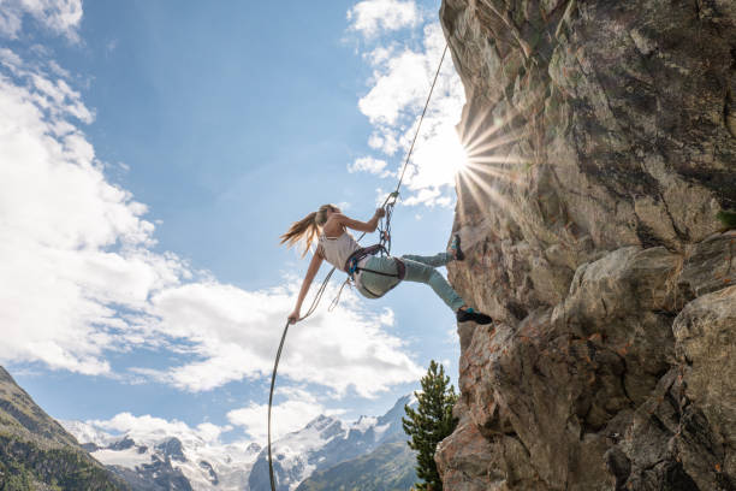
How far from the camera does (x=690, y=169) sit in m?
6.86

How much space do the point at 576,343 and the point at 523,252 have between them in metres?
3.08

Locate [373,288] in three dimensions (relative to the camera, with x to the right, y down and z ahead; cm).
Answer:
(11, 85, 797)

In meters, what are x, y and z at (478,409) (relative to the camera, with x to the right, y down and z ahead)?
(3.33, 4.97, 12.17)

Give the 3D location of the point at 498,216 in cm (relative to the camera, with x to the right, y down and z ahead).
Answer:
(407, -92, 1256)

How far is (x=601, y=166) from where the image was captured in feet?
28.1

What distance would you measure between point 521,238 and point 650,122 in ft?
15.7

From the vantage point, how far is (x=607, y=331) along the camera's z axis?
338 inches

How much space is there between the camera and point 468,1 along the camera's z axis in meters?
11.8

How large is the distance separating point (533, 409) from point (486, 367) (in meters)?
1.94

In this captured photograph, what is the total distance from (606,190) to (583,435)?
5349mm

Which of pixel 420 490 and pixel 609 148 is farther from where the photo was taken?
pixel 420 490

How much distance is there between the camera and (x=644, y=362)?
8.00 metres

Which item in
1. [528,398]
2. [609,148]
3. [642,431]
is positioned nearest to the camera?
[642,431]

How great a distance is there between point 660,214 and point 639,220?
1.60 feet

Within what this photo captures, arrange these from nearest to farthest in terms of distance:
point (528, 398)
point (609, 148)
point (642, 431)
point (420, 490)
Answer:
point (642, 431) < point (609, 148) < point (528, 398) < point (420, 490)

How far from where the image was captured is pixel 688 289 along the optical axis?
6586mm

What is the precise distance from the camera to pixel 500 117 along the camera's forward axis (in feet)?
40.9

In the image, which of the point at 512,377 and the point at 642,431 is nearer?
the point at 642,431

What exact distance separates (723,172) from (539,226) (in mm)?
4296

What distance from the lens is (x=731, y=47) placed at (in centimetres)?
627

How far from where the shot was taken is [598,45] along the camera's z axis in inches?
318

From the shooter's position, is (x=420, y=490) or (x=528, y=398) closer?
(x=528, y=398)
